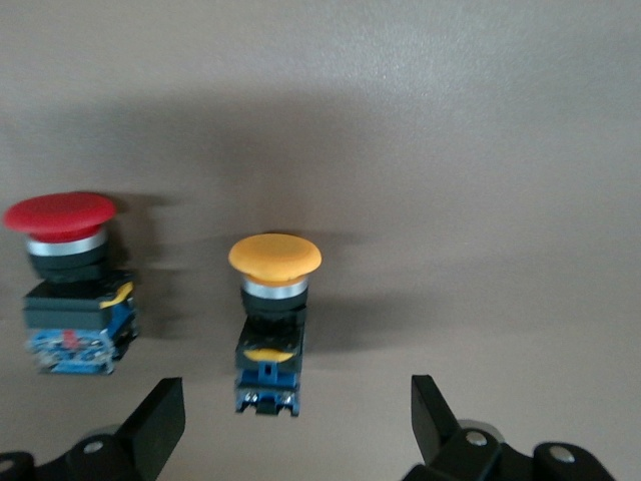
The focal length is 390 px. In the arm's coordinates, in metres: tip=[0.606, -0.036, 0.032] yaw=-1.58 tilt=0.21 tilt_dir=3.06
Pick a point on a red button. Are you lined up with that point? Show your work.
Red button: pixel (69, 282)
Going straight down, the gripper lands at: (298, 368)
Gap right in the picture ~ -0.096 m
Gap up in the picture ~ 0.041 m
Picture right, in the arm's axes = (cos(yaw), sin(yaw)) = (cos(-1.58), sin(-1.58)) = (-0.009, -1.000)
Picture up, in the arm's axes = (-sin(yaw), cos(yaw)) = (1.000, -0.009)
Move = gap right * picture right + gap up * picture up = -0.096 * (-0.009, -1.000) + 0.041 * (1.000, -0.009) = (0.042, 0.096) m
Goal = tip + move = (0.606, -0.036) + (0.042, 0.096) = (0.648, 0.060) m
Distance to move = sqrt(0.042**2 + 0.096**2) = 0.105 m
Lined up (within 0.02 m)? 0.105 >= 0.02, so no
